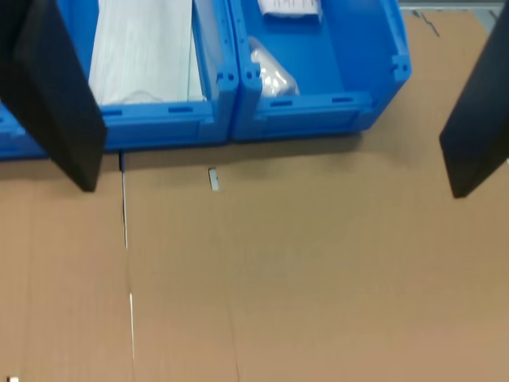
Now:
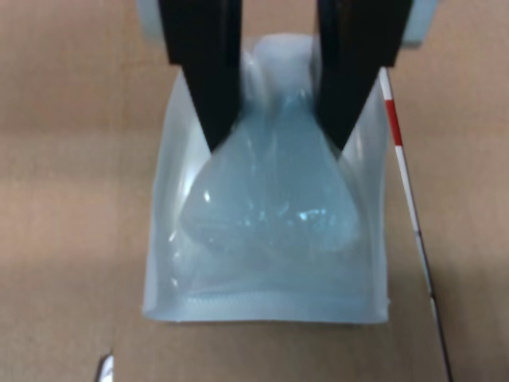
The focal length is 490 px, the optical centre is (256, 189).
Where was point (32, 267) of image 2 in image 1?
out of view
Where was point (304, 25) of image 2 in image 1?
out of view
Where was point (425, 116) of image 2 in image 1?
out of view
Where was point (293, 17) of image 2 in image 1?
out of view
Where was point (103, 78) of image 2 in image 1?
out of view
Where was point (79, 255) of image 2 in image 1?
out of view
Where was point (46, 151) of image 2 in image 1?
out of view
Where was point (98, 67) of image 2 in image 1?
out of view
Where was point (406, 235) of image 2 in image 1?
out of view
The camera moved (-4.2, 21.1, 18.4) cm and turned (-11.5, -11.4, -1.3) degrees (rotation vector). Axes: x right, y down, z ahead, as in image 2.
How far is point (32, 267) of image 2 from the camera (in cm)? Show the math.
In image 1: out of view, so can't triangulate
Estimated depth ≈ 12.3 cm
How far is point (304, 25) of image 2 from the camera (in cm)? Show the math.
In image 1: out of view, so can't triangulate
Estimated depth ≈ 15.1 cm
